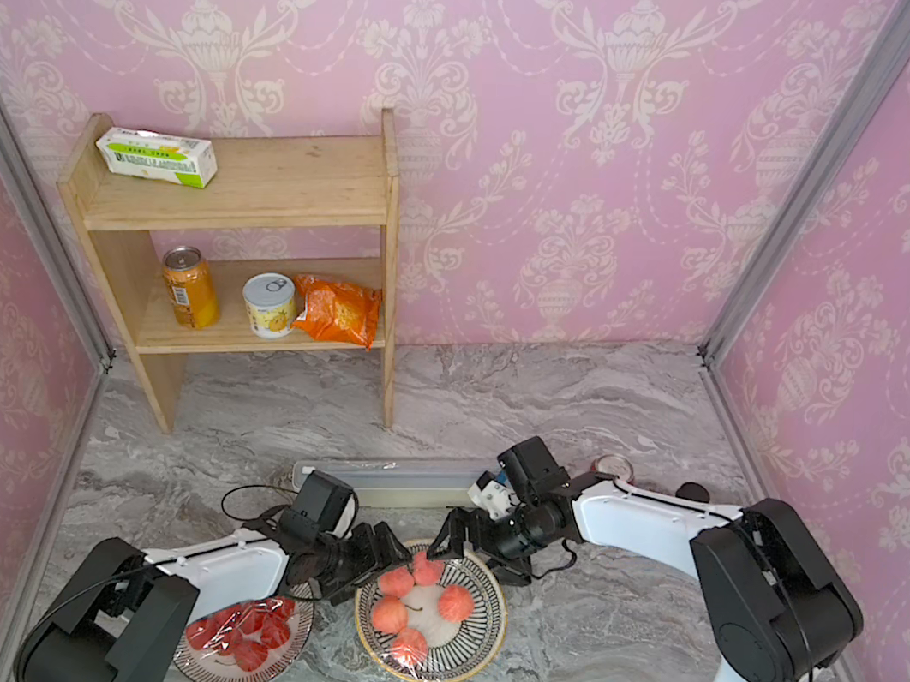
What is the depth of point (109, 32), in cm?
82.9
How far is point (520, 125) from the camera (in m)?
0.924
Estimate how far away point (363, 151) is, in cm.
89.0
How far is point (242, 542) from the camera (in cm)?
63.8
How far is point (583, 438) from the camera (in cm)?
109.6
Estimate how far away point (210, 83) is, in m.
0.880
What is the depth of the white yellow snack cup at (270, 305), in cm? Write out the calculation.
Actual size ~ 9.9 cm
Edges: (270, 272), (270, 338)
Size in pixels = 338 - 272 = 66 px
Focal length ~ 640 px
Depth = focal length * actual size / size in pixels = 640 * 9.9 / 66 = 96.0 cm
